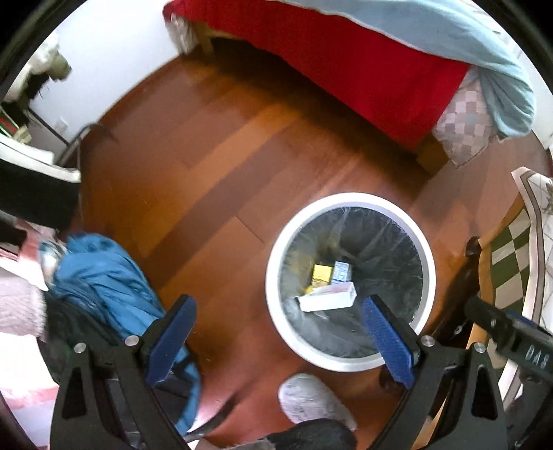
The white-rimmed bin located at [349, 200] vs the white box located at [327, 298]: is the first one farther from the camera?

No

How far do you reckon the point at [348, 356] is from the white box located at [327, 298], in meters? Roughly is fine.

Just about 0.17 m.

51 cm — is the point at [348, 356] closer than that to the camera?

Yes

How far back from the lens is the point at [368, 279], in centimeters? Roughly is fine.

43 cm or so.

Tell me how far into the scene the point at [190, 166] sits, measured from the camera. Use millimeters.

Somewhere near 658 mm.

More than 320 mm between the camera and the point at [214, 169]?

Yes

